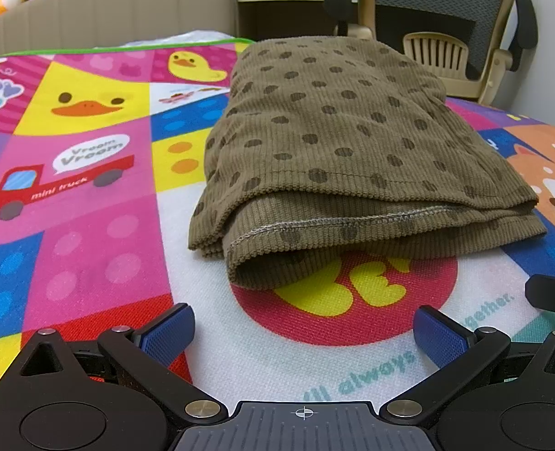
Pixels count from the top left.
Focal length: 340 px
Straight-line distance, the surface at [75, 119] to the play mat at [73, 217]: 0.239 meters.
The surface at [237, 181] and the surface at [402, 142] are 0.099 meters apart.
The scene depth at the play mat at [73, 217] is 0.223 meters.
The nearer to the camera, of the surface at [192, 391] and the surface at [547, 154], is the surface at [192, 391].
